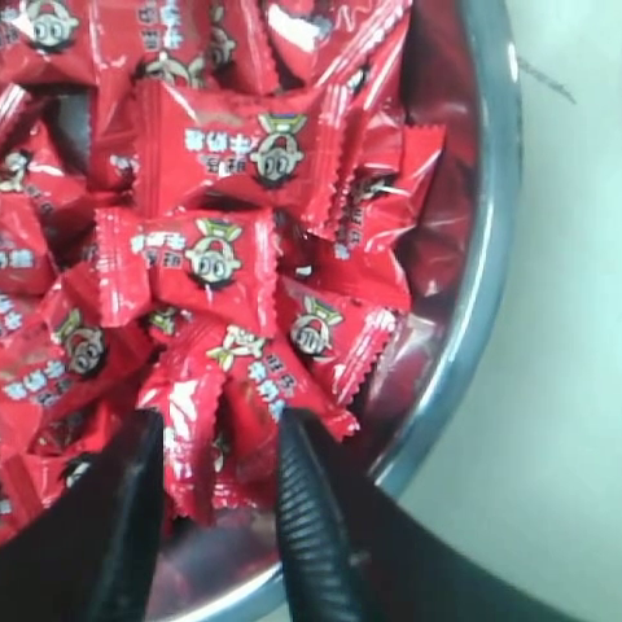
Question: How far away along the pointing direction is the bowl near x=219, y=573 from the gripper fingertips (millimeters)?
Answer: about 22 millimeters

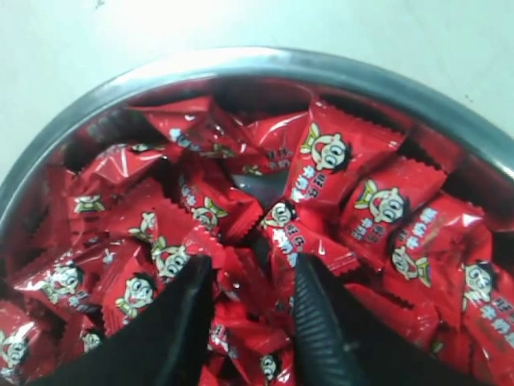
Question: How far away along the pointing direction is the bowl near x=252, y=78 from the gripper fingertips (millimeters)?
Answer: about 20 millimeters

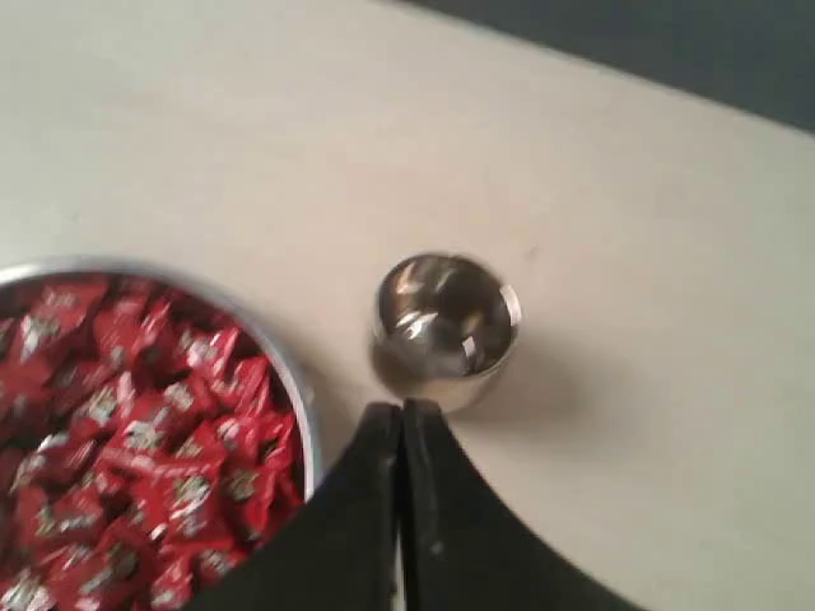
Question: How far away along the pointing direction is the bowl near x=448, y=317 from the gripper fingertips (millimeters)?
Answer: about 210 millimeters

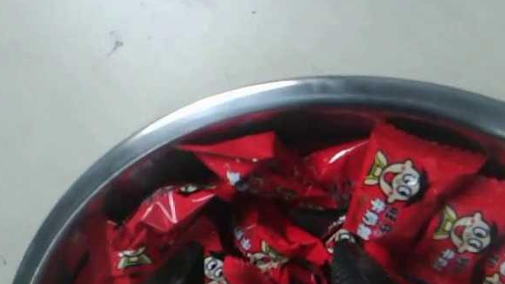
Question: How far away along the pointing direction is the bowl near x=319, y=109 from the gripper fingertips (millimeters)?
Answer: about 13 millimeters

